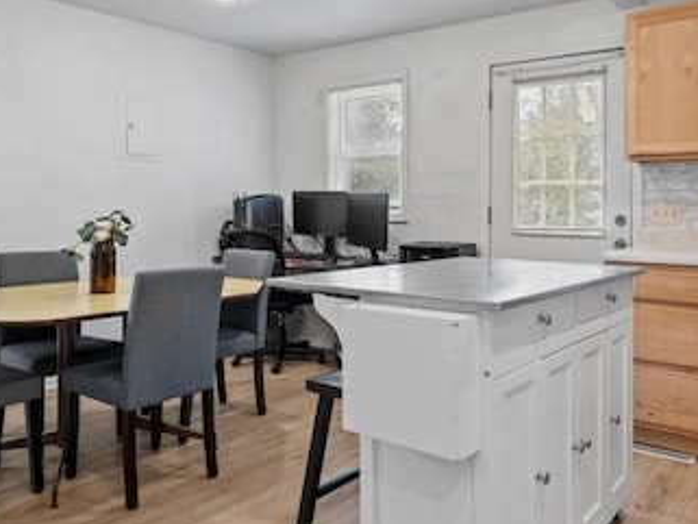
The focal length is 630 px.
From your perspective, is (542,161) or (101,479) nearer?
(101,479)

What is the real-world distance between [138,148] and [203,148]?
0.55 m

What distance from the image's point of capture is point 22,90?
4.18 m

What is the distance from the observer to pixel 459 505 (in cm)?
154

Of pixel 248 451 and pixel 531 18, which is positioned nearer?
pixel 248 451

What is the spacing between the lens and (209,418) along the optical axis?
284 centimetres

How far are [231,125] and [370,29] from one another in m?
1.45

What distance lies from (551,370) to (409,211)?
3.06 meters

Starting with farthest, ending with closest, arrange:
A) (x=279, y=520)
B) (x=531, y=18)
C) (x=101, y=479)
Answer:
(x=531, y=18)
(x=101, y=479)
(x=279, y=520)

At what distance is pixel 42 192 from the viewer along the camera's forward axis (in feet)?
14.1

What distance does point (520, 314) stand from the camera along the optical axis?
1.60 metres

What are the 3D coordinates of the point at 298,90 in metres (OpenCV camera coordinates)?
(-0.39, -1.47, 5.40)

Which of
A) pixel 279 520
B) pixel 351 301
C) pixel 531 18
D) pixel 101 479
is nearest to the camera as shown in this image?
pixel 351 301

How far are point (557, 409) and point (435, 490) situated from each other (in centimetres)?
45

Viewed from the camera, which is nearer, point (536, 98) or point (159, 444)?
point (159, 444)

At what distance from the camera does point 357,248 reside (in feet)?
16.5

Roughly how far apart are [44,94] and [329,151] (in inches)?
79.1

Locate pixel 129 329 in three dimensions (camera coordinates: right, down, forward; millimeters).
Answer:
(-811, 251, 2554)

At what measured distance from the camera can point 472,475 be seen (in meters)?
1.50

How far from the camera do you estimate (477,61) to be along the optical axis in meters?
4.25

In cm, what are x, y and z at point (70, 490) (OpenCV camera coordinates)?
(-112, 93, 283)

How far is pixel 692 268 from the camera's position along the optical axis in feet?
8.90

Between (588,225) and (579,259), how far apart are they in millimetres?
229
